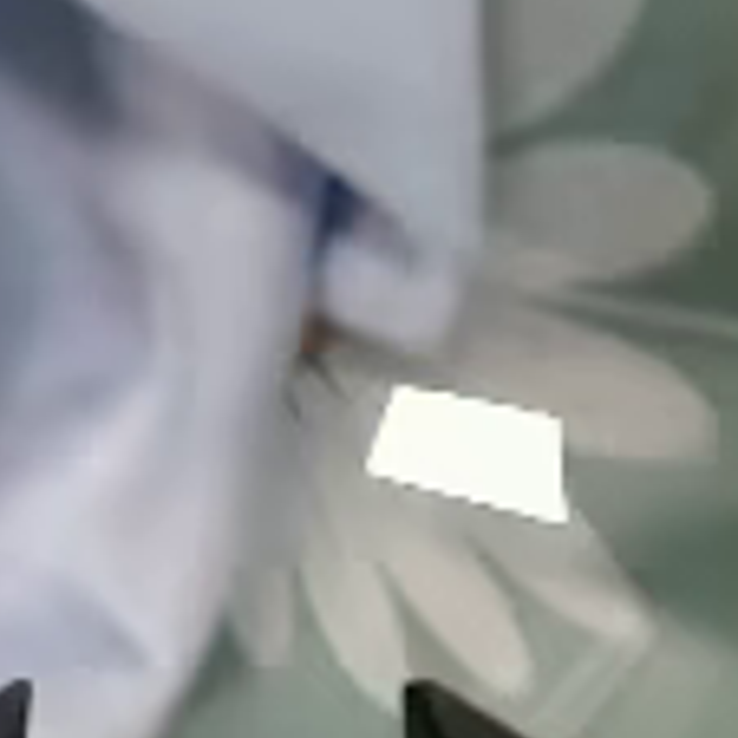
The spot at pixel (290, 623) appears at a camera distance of 20.9 cm.
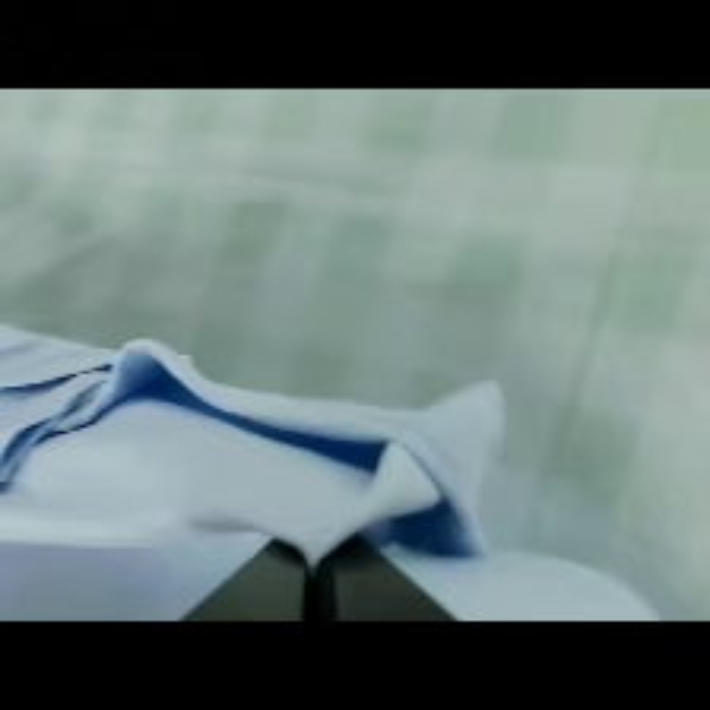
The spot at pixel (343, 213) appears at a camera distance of 43.8 cm.
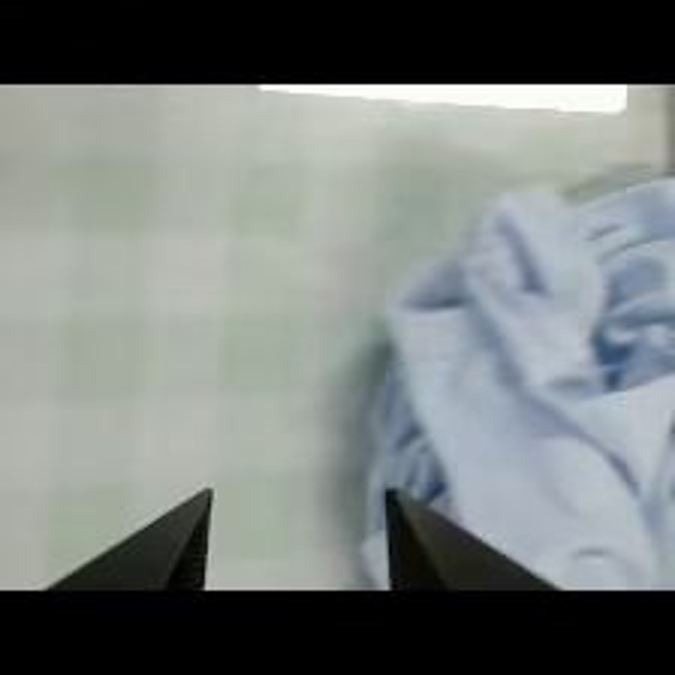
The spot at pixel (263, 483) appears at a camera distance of 35.2 cm.
